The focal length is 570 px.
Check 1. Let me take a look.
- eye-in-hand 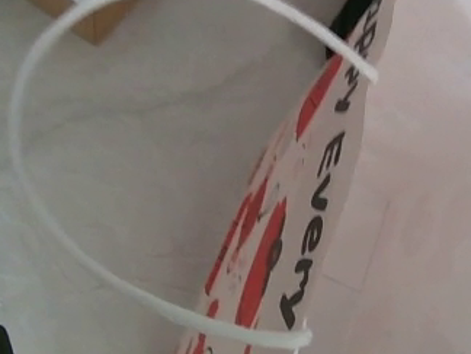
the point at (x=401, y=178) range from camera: 17.5 inches
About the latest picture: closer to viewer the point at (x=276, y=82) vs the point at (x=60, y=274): the point at (x=60, y=274)
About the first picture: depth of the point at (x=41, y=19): 16.7 inches
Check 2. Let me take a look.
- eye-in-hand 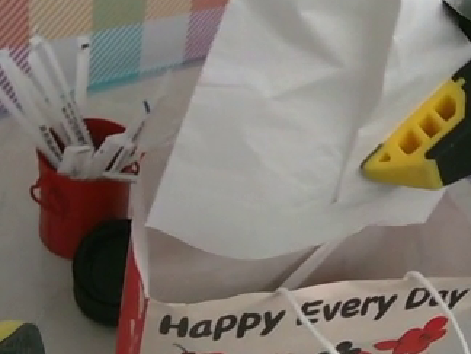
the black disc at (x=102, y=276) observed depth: 21.9 inches
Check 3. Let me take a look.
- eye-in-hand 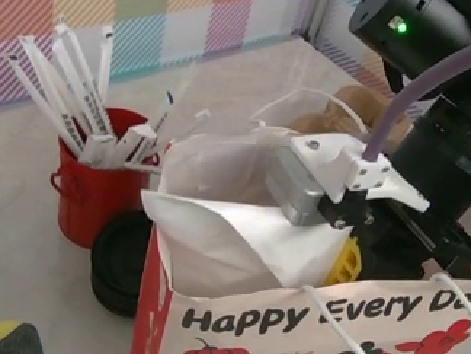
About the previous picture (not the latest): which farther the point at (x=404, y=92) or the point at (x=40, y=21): the point at (x=40, y=21)
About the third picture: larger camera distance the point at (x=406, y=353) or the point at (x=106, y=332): the point at (x=106, y=332)
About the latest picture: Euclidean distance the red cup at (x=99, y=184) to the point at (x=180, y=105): 11.7 inches
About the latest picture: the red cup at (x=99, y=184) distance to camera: 21.4 inches
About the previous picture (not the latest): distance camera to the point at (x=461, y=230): 14.4 inches
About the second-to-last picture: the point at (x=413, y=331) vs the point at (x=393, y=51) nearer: the point at (x=393, y=51)
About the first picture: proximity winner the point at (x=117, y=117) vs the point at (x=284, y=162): the point at (x=284, y=162)
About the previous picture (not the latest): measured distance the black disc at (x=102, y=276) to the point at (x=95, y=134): 5.8 inches
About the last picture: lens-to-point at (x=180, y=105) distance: 32.1 inches
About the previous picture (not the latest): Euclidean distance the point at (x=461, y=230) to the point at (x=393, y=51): 7.7 inches
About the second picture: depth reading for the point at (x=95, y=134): 23.9 inches
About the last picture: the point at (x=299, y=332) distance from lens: 12.5 inches
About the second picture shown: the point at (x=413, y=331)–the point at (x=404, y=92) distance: 7.0 inches
